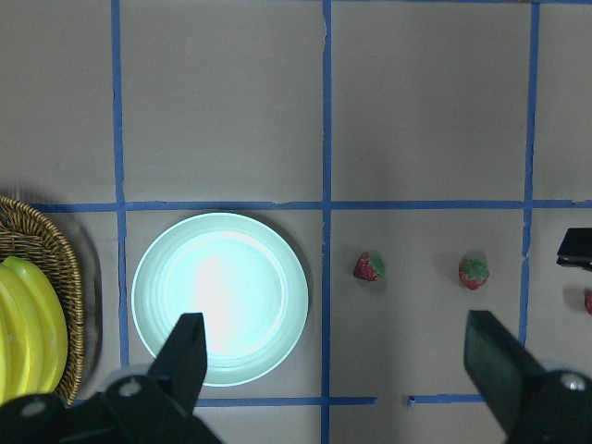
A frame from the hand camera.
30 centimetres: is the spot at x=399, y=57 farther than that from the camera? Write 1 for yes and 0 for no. 1
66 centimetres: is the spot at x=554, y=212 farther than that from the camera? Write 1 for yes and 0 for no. 0
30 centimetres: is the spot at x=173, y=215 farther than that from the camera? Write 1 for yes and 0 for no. 1
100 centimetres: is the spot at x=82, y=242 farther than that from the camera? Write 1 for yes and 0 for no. 0
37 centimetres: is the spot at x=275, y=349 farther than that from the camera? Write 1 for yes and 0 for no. 1
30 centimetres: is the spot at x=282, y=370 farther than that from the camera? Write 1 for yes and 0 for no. 1
